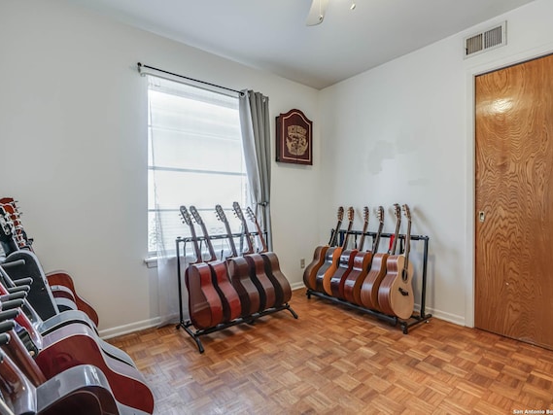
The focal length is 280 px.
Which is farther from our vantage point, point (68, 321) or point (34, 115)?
point (34, 115)

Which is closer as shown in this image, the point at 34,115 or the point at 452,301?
the point at 34,115

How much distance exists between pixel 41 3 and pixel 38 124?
880 millimetres

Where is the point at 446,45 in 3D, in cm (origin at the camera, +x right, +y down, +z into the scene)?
(158, -151, 259)

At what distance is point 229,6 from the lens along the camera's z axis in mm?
2216

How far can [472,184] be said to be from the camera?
2.43 metres

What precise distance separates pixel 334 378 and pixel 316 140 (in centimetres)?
289

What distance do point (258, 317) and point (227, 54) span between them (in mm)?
2658

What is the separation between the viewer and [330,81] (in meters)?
3.60

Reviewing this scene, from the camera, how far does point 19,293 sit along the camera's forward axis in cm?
98

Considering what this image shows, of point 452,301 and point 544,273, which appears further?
point 452,301

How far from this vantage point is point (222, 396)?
1.66 m

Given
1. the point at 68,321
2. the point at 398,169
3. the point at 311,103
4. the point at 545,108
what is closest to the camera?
the point at 68,321

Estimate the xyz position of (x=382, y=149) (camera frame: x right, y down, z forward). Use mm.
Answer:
(1181, -648, 3120)

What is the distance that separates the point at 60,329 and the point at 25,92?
1.81m

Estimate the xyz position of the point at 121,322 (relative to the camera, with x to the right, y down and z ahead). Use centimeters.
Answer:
(-130, 97, 244)

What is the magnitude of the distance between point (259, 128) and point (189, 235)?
137cm

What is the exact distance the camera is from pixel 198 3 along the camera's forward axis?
2.19 metres

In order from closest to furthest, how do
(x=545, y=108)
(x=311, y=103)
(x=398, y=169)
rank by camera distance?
(x=545, y=108) → (x=398, y=169) → (x=311, y=103)

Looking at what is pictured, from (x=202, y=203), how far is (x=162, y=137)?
2.34 ft

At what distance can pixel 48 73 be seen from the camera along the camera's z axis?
2132 millimetres

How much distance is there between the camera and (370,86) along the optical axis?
3.24m

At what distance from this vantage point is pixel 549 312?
2.06 m
